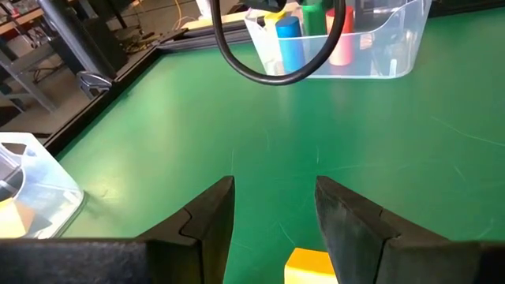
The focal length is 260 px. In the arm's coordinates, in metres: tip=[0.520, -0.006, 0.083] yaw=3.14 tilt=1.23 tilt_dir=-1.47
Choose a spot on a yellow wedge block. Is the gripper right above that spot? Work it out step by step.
Yellow wedge block: pixel (311, 264)
Where the gripper would land: (302, 260)
Error right in the image ≈ 0.005 m
Error up in the image ≈ -0.003 m
Image right, in the arm's axes = (cos(yaw), sin(yaw)) = (cos(3.14), sin(3.14)) = (-1.000, 0.002)
Image up, in the arm's axes = (-sin(yaw), cos(yaw)) = (-0.002, -1.000)
Move = error right × image right + error up × image up = 0.005 × (-1.000, 0.002) + (-0.003) × (-0.002, -1.000) = (-0.005, 0.003) m
Target = tip + move = (0.520, -0.006) + (-0.005, 0.003) = (0.515, -0.003) m
Length of the move = √((-0.005)² + 0.003²) = 0.006 m
Lined up (within 0.02 m)? 0.006 < 0.02, so yes
